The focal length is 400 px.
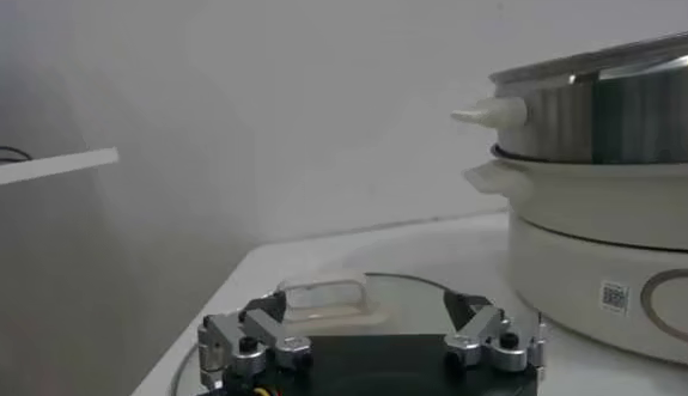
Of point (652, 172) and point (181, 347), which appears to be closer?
point (652, 172)

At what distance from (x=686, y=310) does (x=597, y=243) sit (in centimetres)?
6.2

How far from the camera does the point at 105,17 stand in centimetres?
62.7

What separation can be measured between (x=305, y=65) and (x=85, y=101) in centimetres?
37.7

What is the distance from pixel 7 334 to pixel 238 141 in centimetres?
62.4

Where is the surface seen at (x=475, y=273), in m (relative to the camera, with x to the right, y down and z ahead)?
(0.154, 0.089, 0.461)

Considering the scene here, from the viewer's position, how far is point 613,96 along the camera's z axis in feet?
0.814

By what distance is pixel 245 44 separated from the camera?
0.632 m

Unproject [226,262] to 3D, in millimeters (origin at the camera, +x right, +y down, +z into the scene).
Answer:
(-217, 120, 727)

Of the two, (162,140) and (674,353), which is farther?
(162,140)

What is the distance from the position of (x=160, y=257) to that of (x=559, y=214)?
0.671m

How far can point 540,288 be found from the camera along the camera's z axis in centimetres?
32.4

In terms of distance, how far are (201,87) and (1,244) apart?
492mm

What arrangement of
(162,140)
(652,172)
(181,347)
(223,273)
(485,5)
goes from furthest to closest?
(223,273) → (162,140) → (485,5) → (181,347) → (652,172)

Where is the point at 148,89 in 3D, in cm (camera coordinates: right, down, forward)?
(-32.3, -17.9, 65.3)

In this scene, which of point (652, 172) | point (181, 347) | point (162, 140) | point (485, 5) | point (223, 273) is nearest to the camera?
point (652, 172)

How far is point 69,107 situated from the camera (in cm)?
66.3

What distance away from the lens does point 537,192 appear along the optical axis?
0.305 m

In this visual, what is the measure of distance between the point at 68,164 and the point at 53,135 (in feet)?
1.062

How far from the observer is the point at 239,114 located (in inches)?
25.96

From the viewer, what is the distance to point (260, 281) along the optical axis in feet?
1.787

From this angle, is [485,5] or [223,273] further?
[223,273]

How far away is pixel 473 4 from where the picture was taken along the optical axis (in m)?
0.605
